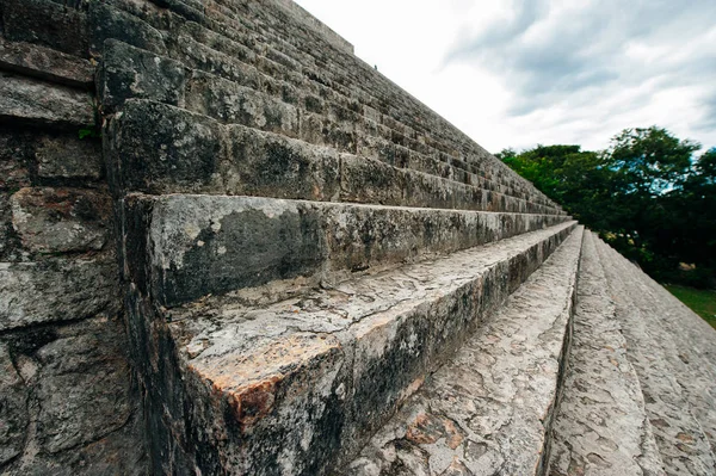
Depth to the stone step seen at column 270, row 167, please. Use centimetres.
192 centimeters.
